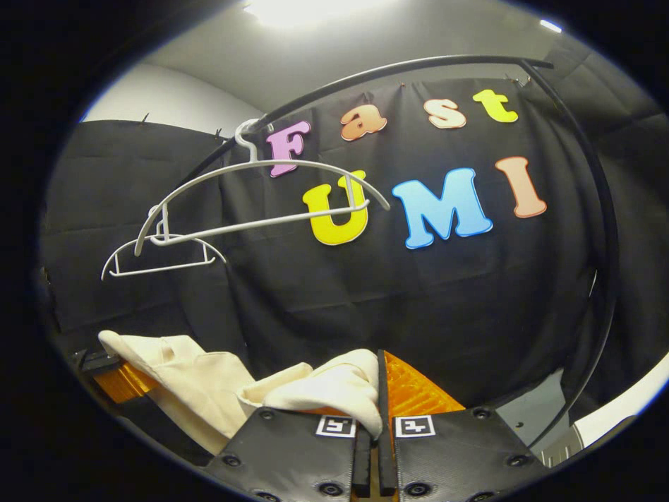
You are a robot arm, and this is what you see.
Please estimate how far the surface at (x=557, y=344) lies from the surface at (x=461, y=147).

118.0 cm.

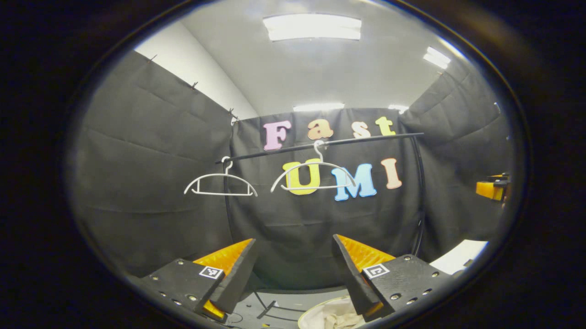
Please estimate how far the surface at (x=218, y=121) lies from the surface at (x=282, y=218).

131.4 cm.

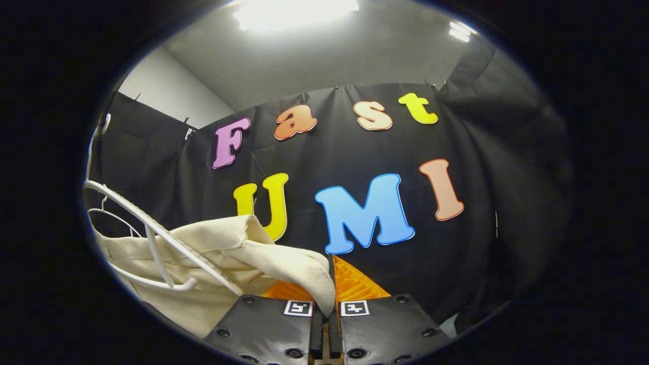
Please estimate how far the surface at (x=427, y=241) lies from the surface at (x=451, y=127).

67.1 cm.

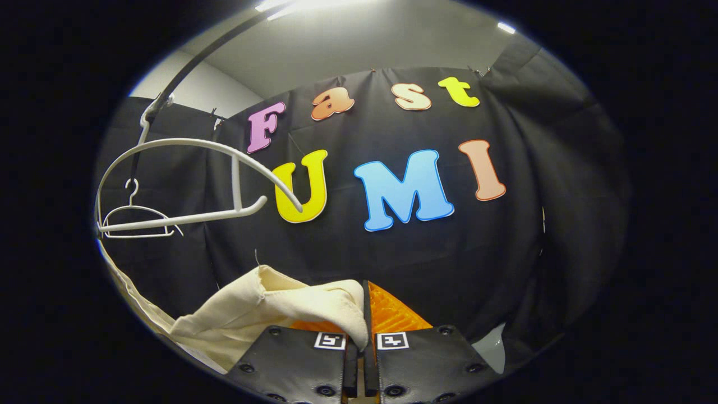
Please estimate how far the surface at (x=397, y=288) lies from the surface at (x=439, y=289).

17.8 cm.

